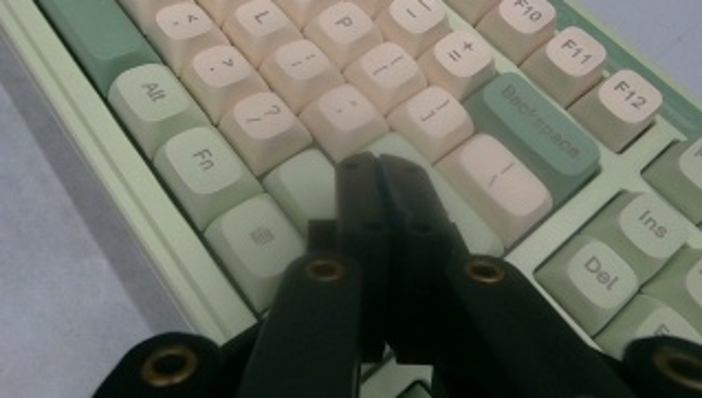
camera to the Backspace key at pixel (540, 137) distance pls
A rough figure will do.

Roughly 124 mm from the viewpoint.

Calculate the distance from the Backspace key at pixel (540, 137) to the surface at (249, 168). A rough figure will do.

About 74 mm.

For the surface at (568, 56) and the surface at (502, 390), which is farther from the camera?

The surface at (568, 56).

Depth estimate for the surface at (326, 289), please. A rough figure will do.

I'd estimate 68 mm.

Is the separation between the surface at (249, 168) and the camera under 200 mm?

Yes.

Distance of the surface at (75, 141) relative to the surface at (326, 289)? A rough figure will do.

Around 87 mm, point to point.

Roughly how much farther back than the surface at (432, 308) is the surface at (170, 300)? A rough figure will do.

The surface at (170, 300) is farther by 43 mm.

